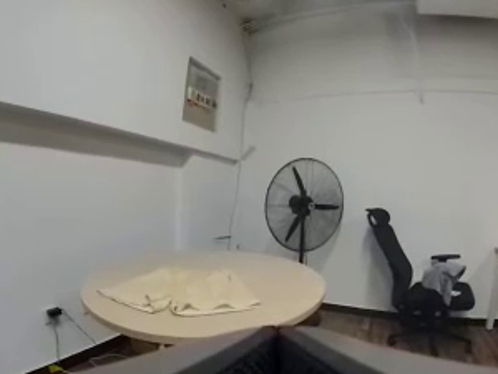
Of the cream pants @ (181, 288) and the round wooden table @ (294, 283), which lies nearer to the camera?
The closer one is the cream pants.
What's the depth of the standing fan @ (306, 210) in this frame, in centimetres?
About 195.4 cm from the camera.
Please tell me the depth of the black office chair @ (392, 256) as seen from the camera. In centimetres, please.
Maybe 166.6 cm.
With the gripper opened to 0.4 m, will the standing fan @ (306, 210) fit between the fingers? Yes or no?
No
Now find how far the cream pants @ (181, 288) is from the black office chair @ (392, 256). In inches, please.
Looks like 56.0 in.
